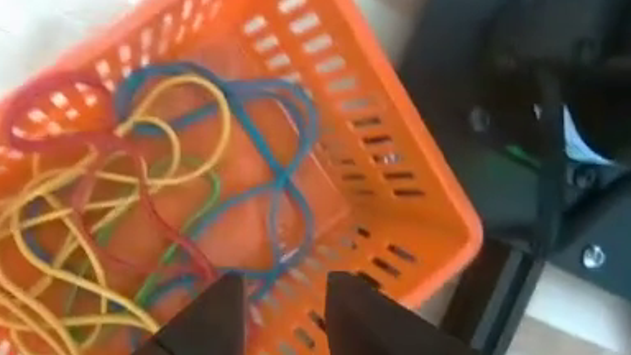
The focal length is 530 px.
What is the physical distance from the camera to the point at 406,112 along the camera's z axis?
6.15 inches

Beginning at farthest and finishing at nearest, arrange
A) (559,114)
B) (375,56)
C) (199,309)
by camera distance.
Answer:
1. (559,114)
2. (375,56)
3. (199,309)

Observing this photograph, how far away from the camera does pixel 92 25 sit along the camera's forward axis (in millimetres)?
171

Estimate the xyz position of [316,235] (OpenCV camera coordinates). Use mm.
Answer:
(0, 23, 207)

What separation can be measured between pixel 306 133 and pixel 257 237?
0.042 m

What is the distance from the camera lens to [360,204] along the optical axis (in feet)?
0.678

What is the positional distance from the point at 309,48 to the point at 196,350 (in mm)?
118

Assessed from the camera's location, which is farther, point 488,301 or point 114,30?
point 488,301

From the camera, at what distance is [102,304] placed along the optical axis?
171mm

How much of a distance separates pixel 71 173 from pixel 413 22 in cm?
14.0

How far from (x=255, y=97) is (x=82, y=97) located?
0.063 meters

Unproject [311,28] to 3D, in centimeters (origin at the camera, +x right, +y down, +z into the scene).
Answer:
(-0.2, -4.3, 16.0)

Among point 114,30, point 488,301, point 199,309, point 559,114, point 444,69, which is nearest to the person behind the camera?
point 199,309

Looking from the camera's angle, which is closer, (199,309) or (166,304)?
(199,309)

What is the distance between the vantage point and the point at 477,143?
0.208 meters

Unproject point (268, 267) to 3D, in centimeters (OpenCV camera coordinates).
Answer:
(-1.8, 3.4, 20.2)

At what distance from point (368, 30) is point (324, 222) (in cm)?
8.3

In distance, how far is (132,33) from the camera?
12.7 cm

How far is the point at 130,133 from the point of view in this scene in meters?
0.175

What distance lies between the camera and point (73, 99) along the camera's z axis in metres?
0.144

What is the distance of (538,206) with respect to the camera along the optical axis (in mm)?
218

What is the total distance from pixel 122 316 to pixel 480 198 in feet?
0.456

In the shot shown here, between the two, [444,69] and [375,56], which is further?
[444,69]
